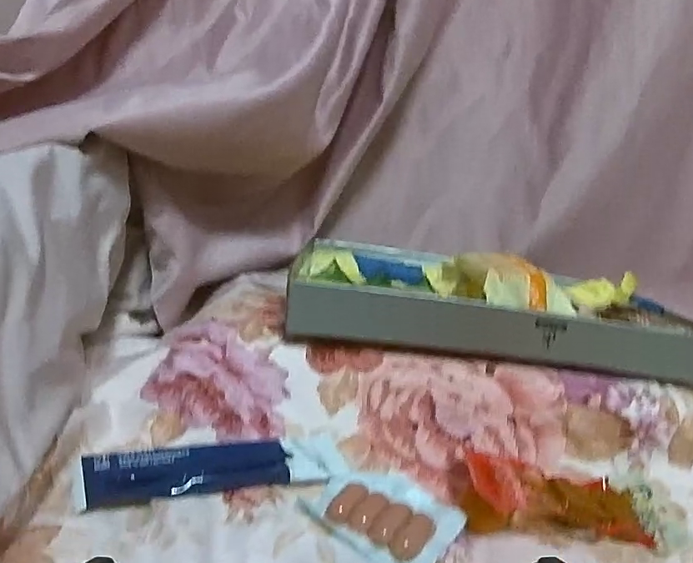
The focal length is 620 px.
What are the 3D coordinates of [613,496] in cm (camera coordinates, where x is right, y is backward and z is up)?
(18.4, -37.9, -13.8)

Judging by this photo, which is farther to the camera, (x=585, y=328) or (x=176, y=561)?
(x=585, y=328)

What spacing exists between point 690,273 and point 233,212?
59.5cm

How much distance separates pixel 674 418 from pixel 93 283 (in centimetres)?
43.8

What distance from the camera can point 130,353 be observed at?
481mm

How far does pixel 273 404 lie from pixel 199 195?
0.214 meters

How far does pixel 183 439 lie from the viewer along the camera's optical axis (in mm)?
386

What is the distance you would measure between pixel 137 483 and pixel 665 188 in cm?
67.9

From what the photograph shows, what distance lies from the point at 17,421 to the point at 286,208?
0.371m

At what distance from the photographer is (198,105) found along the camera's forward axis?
0.460 metres

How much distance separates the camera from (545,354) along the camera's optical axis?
42.6 cm

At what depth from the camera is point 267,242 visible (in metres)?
0.613

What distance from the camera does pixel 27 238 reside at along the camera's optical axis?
0.339m

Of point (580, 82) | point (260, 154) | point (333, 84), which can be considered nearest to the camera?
point (260, 154)

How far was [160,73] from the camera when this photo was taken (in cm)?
57.6

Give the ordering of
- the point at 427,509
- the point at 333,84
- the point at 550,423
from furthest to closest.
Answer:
1. the point at 333,84
2. the point at 550,423
3. the point at 427,509

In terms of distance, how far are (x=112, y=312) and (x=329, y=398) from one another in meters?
0.215

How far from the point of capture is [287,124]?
528 millimetres

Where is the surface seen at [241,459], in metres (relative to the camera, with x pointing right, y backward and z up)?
(-0.066, -0.375, -0.110)

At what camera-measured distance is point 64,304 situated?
0.370m

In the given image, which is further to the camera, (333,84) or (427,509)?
(333,84)

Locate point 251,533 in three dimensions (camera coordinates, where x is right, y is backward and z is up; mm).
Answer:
(-54, -329, -141)

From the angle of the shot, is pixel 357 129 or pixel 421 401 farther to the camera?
pixel 357 129
